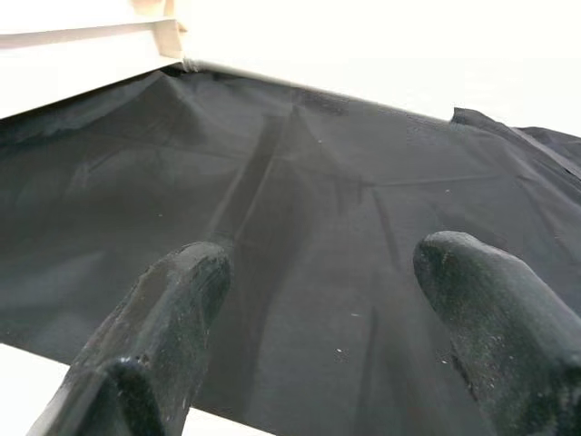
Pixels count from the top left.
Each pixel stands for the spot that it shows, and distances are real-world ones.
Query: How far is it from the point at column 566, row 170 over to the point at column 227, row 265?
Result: 407 mm
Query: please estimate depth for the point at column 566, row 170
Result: 371 mm
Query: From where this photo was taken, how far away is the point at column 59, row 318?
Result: 147 mm
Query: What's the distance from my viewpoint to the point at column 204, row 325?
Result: 84 mm
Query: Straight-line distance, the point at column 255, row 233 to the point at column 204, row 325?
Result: 135 mm
